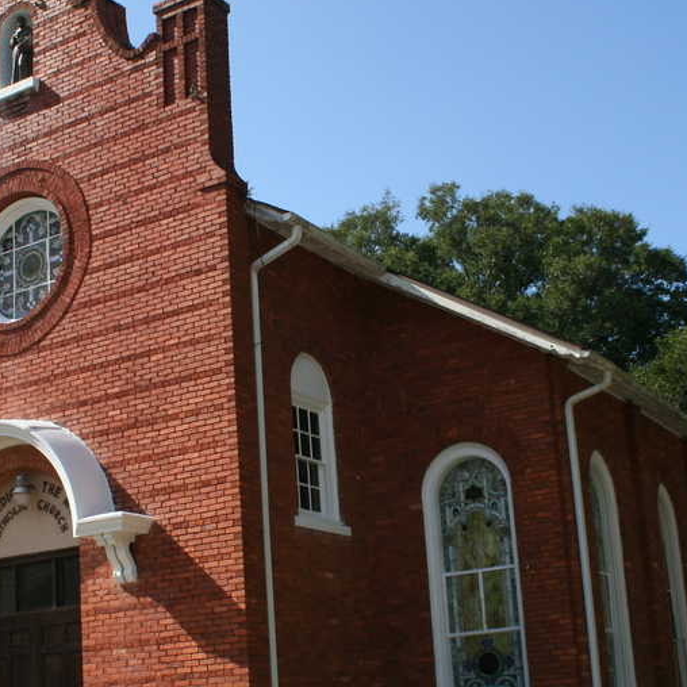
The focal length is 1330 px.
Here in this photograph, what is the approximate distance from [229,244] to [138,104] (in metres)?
2.32

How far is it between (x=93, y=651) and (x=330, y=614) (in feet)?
8.25

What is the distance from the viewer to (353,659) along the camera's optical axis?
14.3 m

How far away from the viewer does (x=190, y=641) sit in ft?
42.2

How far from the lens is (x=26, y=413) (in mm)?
14675

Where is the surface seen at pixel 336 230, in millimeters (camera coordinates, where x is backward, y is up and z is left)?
(-42210, 3577, 240)

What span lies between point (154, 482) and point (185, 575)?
1.05 metres

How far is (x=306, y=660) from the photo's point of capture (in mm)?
13481

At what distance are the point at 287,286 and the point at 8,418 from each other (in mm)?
3471

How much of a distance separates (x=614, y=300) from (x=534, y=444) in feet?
83.5

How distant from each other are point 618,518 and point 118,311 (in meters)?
6.55

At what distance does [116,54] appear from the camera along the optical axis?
15250 millimetres

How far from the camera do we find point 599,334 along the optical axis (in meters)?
39.2

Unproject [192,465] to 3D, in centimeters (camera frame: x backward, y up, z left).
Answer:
(-1328, -123, 152)

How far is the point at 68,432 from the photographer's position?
14062 mm

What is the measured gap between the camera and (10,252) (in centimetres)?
1594

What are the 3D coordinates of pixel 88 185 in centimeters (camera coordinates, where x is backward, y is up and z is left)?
(-1507, 180, 290)

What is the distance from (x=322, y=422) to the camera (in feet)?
49.2

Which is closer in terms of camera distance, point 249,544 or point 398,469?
point 249,544
